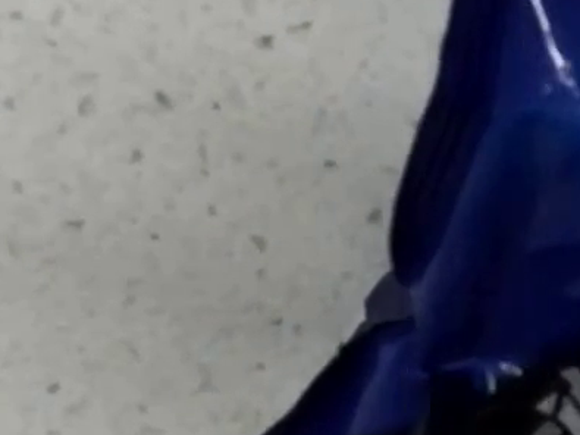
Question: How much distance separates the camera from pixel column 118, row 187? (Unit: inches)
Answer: It's about 7.6 in away.

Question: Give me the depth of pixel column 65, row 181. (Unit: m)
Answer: Maybe 0.195 m.

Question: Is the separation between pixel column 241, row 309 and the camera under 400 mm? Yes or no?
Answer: Yes.

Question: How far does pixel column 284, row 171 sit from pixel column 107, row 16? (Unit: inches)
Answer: It's about 1.4 in.

